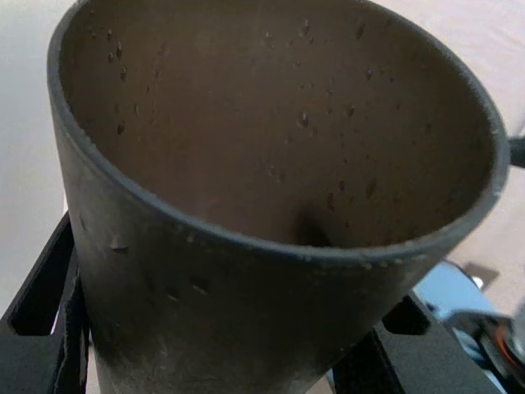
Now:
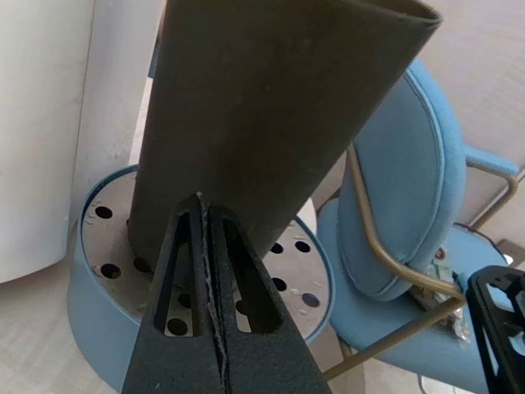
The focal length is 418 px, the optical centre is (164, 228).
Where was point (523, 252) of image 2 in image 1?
[490, 274]
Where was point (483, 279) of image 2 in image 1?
[451, 324]
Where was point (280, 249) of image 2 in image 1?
hidden
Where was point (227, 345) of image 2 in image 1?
on the gripper
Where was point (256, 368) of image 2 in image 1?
on the gripper
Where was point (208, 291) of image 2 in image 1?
on the gripper
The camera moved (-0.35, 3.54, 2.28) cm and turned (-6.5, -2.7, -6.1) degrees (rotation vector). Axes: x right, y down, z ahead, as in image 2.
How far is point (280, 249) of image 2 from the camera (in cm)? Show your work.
In image 1: hidden, so can't triangulate
Estimated depth ≈ 20.6 cm
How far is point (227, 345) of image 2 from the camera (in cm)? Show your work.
In image 1: it moves with the camera, so can't triangulate
Estimated depth ≈ 8.2 cm
